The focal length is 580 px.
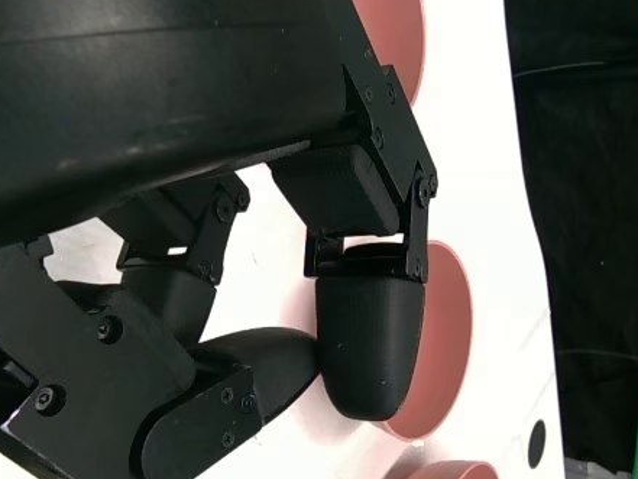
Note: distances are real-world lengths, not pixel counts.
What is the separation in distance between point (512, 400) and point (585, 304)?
40.9 cm

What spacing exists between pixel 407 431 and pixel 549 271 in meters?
0.702

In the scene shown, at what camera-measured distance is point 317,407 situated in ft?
1.127

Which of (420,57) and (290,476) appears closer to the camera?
(420,57)

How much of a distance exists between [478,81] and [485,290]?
0.183 m

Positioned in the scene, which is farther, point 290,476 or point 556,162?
point 556,162

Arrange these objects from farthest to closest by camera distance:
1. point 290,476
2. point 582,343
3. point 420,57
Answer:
1. point 582,343
2. point 290,476
3. point 420,57

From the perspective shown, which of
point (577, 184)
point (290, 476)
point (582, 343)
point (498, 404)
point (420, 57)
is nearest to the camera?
point (420, 57)

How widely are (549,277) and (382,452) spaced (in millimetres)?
652

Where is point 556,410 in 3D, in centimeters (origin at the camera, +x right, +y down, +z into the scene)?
(30.3, 21.9, 70.2)

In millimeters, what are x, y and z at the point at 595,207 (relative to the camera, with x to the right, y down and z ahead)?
(421, -49, 849)

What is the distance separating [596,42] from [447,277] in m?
0.549

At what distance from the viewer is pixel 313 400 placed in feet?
1.114

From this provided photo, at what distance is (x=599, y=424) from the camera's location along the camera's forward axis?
38.95 inches

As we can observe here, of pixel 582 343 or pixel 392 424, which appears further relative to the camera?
pixel 582 343

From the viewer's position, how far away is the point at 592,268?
2.916 ft

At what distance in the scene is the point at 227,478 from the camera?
0.952 feet

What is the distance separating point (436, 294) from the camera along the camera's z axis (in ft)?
1.193

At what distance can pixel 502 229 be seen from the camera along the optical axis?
0.542 m

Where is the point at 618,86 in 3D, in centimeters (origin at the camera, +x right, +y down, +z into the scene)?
(40.0, -20.5, 75.0)

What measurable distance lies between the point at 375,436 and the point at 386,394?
27.4cm

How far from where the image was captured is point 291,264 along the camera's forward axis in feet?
1.044

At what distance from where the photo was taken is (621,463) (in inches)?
39.21
